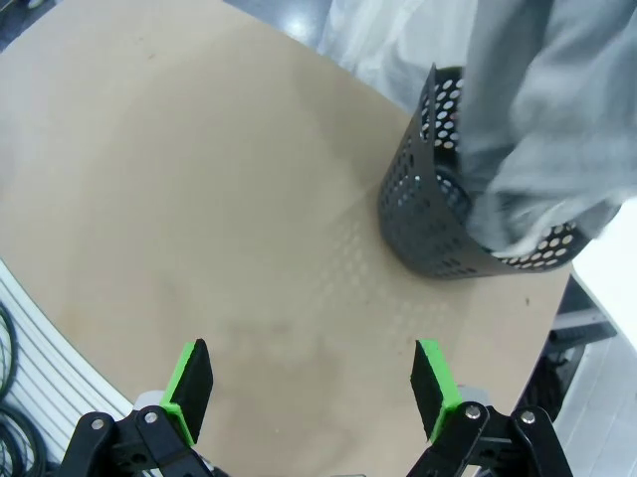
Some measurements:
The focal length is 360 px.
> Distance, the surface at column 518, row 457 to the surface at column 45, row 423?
71.3 cm.
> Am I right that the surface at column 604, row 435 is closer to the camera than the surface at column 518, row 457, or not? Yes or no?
No.
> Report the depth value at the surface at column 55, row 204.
42.7 cm.
